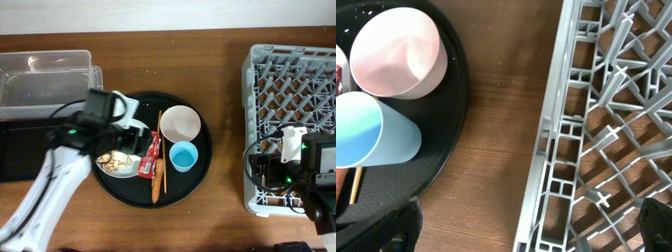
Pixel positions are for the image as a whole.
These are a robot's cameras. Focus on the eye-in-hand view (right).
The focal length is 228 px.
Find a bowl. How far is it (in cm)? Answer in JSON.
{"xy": [397, 52], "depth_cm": 31.7}
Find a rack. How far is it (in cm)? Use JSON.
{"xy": [655, 105], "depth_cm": 23.2}
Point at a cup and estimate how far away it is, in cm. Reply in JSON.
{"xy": [362, 133], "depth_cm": 25.5}
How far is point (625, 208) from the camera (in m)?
0.240
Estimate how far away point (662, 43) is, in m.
0.281
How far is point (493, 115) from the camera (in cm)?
28.9
